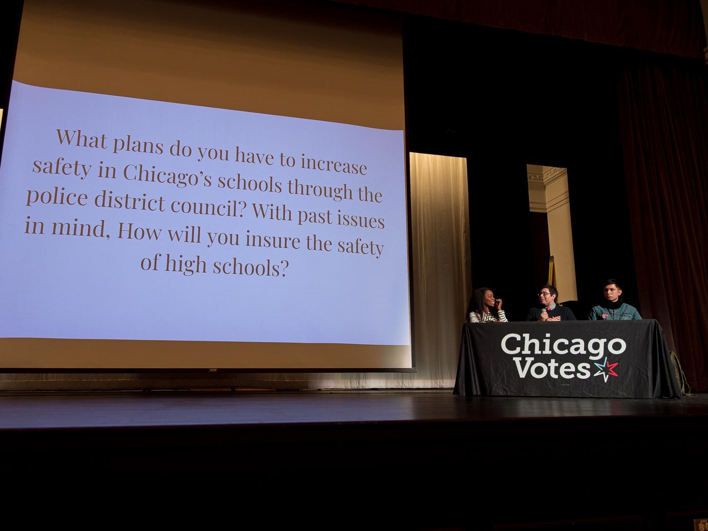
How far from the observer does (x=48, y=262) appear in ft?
11.9

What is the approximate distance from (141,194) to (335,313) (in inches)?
64.6

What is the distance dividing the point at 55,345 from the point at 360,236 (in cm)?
229

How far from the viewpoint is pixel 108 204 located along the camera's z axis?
12.3 ft

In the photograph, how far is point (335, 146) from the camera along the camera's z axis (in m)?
4.34

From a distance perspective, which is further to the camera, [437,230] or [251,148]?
[437,230]

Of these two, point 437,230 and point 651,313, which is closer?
point 651,313

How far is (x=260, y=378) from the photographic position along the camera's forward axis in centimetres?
505

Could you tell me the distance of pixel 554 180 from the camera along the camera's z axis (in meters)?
6.90

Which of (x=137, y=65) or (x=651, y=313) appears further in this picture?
(x=651, y=313)

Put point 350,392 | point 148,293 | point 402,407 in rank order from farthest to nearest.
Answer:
point 350,392
point 148,293
point 402,407

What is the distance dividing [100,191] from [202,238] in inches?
29.8

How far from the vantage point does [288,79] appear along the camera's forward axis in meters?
4.44

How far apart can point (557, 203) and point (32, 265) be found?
18.9 ft

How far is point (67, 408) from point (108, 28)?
327 centimetres

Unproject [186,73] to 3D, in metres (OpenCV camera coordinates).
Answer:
(-1.31, -1.50, 4.21)

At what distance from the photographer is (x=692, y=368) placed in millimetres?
4797

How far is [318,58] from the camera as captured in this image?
4.57m

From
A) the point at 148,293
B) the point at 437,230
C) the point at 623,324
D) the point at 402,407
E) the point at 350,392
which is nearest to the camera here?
the point at 402,407

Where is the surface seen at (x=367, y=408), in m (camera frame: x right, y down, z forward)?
(0.05, 0.56, 2.12)

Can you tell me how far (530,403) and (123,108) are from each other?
3435 mm

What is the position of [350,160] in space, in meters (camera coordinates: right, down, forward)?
(-0.03, -0.84, 4.35)

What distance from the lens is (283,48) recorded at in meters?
4.50
